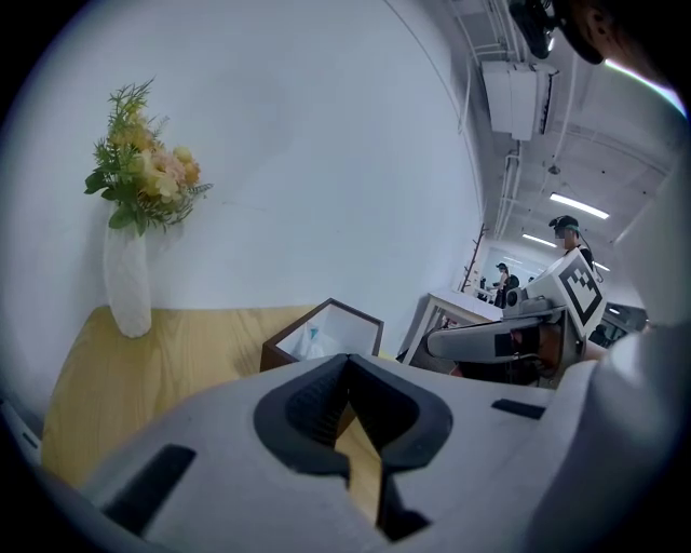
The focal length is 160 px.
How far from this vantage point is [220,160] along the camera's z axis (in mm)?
218

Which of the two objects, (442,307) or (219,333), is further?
(442,307)

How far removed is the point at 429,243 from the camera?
921 mm

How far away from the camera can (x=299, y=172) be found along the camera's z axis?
32.8 cm

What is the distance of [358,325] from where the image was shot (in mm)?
325

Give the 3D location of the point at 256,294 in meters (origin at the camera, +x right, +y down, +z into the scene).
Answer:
(-0.212, 0.043, 0.357)

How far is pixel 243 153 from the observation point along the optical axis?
24.0 cm

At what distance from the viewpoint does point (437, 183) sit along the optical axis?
0.789m

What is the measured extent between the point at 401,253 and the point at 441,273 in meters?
0.814

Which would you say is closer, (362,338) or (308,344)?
(308,344)

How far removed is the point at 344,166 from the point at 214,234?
14.25 inches

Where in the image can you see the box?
[327, 313]

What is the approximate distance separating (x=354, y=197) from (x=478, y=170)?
85.30 inches

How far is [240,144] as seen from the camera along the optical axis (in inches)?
8.97

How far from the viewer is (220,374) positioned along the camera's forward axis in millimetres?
180

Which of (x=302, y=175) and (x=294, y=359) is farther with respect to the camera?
(x=302, y=175)

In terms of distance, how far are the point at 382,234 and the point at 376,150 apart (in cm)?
29.5

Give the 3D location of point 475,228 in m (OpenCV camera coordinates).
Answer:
(1.952, -0.721, 2.020)
